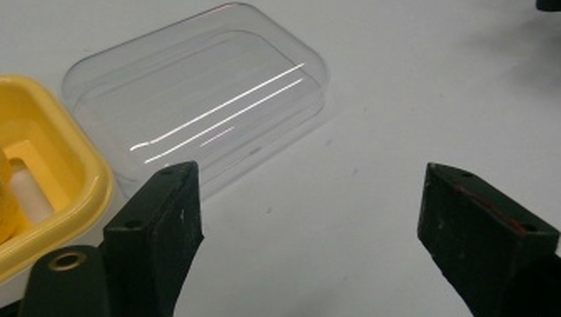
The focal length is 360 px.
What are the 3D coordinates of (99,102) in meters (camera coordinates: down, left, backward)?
(-0.032, 0.104, -0.205)

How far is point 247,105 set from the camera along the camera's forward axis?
213 millimetres

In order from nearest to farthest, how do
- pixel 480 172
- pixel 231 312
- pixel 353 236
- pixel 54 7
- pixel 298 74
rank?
pixel 231 312, pixel 353 236, pixel 480 172, pixel 298 74, pixel 54 7

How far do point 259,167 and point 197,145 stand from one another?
3.5cm

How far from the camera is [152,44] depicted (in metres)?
0.239

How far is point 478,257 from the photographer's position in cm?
7.6

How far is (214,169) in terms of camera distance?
184 millimetres

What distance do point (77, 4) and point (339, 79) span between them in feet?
0.643

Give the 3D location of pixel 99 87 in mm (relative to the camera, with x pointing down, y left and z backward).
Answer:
(-42, 107, -212)

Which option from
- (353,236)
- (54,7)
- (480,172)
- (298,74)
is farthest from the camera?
(54,7)

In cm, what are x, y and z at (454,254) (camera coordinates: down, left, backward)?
(2.2, -4.1, -8.3)

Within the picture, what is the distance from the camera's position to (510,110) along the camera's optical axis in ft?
0.751

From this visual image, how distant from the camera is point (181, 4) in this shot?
10.59 inches

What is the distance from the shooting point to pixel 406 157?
7.84 inches

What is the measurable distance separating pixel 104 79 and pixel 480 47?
261mm

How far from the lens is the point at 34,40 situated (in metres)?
0.232

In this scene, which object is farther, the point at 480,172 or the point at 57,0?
the point at 57,0

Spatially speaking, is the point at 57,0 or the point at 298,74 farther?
the point at 57,0

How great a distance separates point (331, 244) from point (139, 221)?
11.3 centimetres

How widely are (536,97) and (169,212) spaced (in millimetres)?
259

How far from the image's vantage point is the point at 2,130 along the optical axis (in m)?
0.167

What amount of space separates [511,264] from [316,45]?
0.690 ft

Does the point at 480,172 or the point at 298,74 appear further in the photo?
the point at 298,74
